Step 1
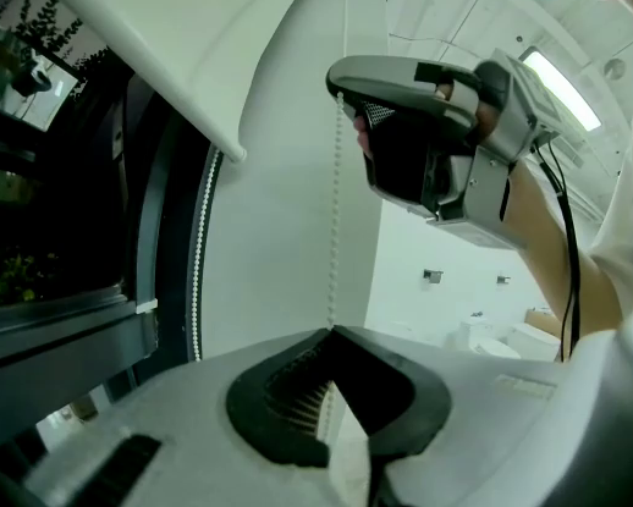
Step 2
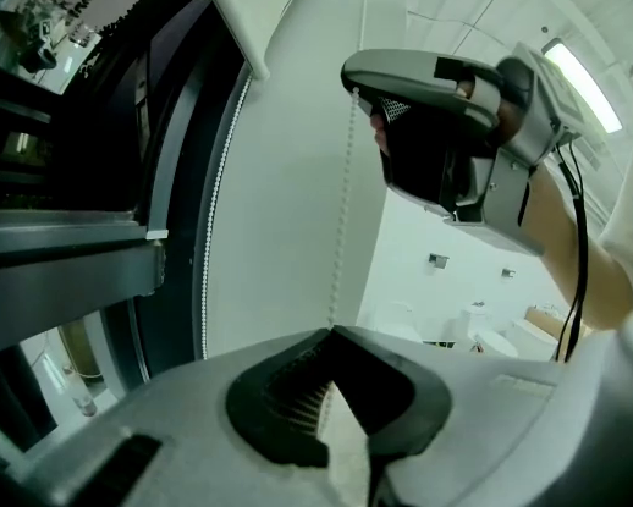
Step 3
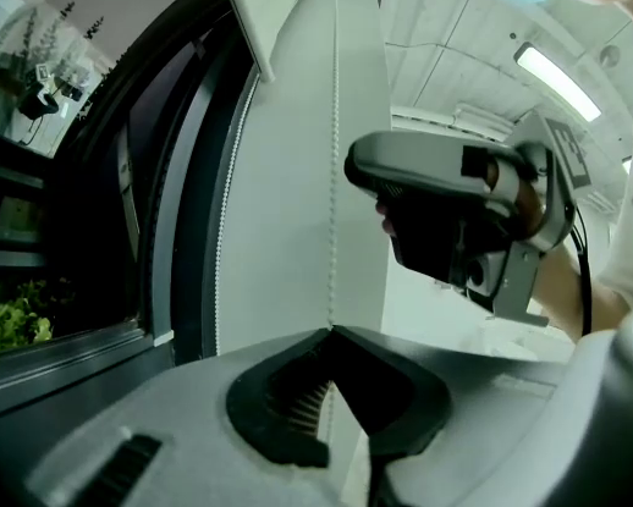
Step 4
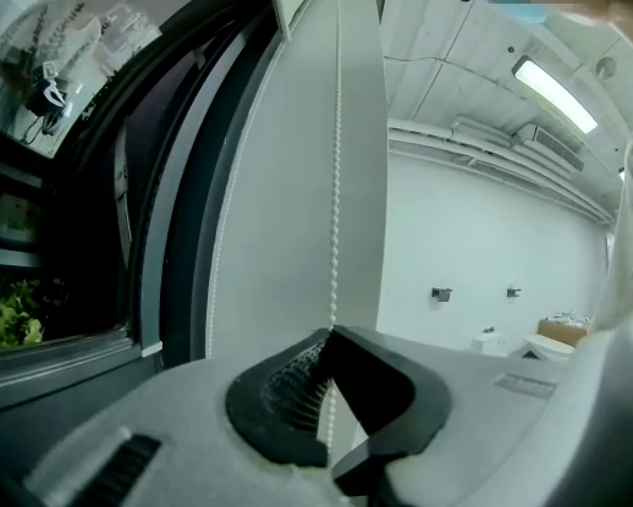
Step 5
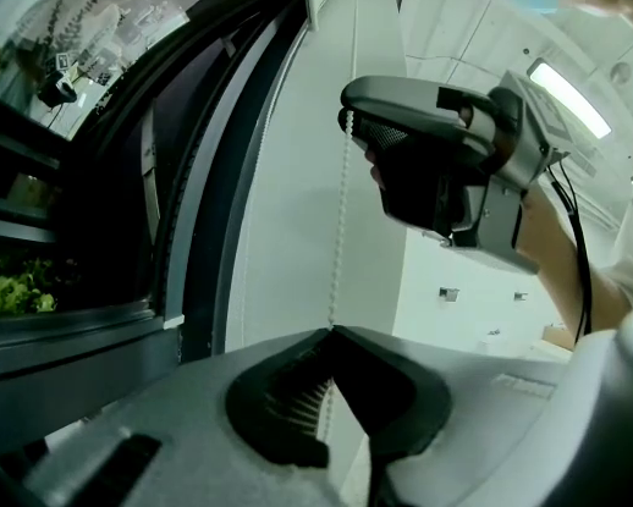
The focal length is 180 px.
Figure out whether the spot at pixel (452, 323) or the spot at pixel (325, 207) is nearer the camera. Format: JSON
{"value": "spot at pixel (325, 207)"}

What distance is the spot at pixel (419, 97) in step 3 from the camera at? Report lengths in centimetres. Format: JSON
{"value_cm": 128.9}

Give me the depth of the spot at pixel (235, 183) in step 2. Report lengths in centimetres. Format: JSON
{"value_cm": 23.3}

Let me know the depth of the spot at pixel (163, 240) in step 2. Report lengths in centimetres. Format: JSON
{"value_cm": 21.2}

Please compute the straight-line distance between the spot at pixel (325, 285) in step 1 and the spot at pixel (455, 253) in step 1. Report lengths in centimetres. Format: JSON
{"value_cm": 203.7}

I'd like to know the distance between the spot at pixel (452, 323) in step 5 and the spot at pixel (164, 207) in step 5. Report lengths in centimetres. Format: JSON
{"value_cm": 220.3}

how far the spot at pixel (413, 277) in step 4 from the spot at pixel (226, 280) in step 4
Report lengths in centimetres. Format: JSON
{"value_cm": 177.1}

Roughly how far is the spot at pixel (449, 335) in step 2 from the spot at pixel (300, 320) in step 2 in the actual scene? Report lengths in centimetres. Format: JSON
{"value_cm": 230.4}

